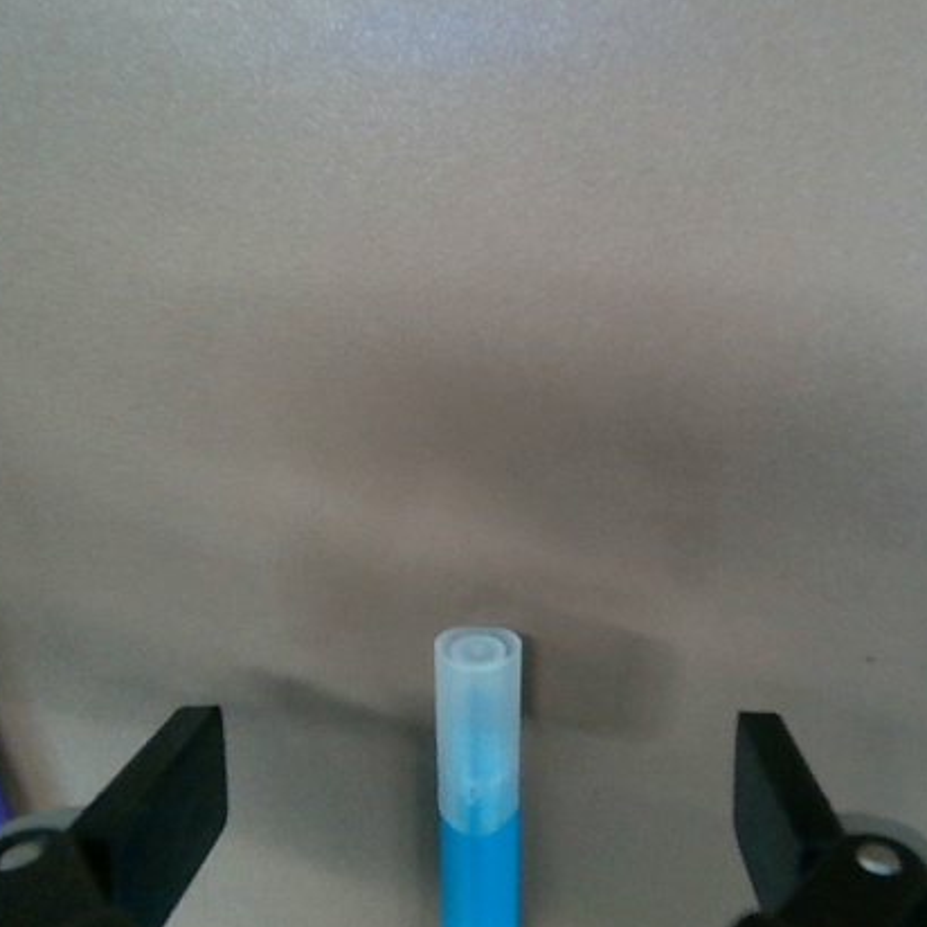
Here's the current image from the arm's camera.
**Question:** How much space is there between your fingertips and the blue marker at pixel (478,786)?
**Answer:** 0.9 cm

